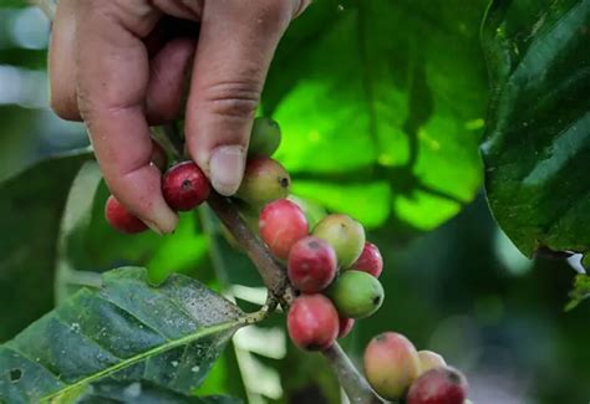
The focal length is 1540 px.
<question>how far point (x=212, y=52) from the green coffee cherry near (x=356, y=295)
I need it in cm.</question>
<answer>8.4 centimetres</answer>
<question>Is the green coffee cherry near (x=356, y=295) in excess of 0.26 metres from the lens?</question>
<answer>yes</answer>
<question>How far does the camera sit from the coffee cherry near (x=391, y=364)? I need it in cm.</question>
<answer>38.4 centimetres</answer>
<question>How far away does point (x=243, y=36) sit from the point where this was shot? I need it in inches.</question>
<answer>16.8 inches</answer>
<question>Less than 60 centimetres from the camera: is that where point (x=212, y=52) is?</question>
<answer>yes</answer>
